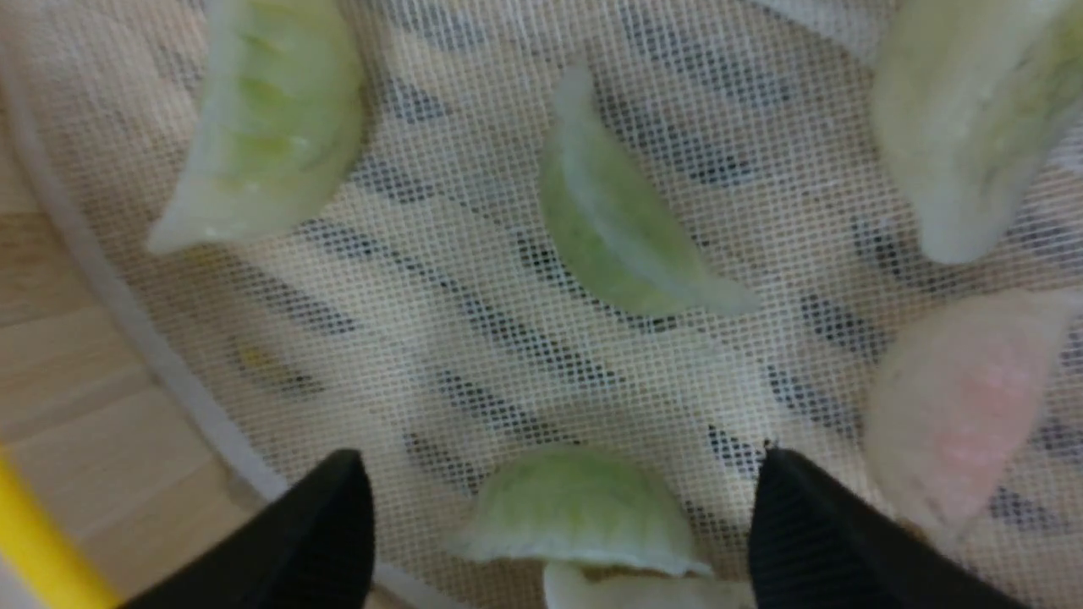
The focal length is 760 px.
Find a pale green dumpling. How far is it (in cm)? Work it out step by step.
Pixel: (276, 142)
Endpoints: (200, 114), (355, 155)
Size in the image = √((355 − 200)² + (155 − 114)²) = 160 px
Physical size ≈ 2.5 cm
Distance = focal length × physical size ÷ size in the image = 760 × 2.5 ÷ 160 = 11.9 cm
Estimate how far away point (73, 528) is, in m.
0.11
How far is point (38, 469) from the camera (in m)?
0.11
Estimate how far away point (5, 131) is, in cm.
13.4
